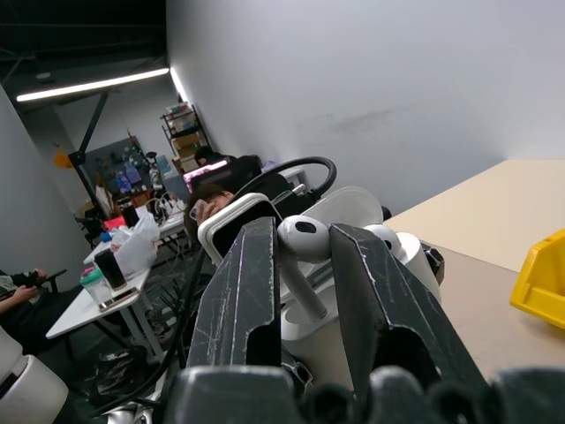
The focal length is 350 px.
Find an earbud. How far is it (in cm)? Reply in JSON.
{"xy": [305, 236], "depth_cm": 9.7}
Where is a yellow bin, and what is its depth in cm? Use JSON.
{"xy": [538, 295], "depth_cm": 32.8}
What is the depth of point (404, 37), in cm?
94.5
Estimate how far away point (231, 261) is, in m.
0.072
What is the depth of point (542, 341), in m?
0.318
